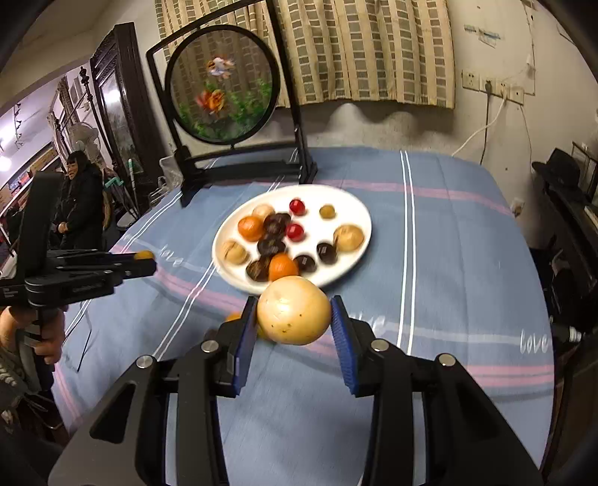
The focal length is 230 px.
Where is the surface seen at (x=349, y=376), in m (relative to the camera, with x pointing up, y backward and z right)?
(-0.046, -0.069, 0.019)

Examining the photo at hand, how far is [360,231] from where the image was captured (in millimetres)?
316

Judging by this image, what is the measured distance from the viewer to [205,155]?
0.54m

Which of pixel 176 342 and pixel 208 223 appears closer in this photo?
pixel 176 342

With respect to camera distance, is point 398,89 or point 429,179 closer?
point 429,179

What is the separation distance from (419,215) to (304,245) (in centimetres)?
20.3

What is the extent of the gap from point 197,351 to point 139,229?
0.60m

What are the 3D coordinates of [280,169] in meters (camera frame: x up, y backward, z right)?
(0.173, -0.515, -0.037)

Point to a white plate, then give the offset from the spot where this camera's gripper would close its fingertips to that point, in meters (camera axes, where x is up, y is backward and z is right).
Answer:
[355, 209], offset (0.094, -0.245, 0.098)

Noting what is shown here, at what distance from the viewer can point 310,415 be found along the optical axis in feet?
0.61

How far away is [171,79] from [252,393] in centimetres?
65.1

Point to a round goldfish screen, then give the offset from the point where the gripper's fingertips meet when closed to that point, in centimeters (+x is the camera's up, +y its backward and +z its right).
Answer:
(221, 90), offset (37.5, -27.5, -16.7)

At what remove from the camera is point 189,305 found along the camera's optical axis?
323 mm

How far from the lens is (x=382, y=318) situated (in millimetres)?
250

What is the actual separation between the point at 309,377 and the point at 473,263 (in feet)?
0.89

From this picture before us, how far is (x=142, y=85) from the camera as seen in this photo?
104.0cm

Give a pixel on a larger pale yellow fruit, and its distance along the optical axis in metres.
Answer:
(294, 314), 0.109 metres

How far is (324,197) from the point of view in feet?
1.40

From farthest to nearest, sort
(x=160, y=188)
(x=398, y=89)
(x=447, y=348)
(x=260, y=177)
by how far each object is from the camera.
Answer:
1. (x=160, y=188)
2. (x=398, y=89)
3. (x=260, y=177)
4. (x=447, y=348)

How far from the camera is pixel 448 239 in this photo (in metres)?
0.30
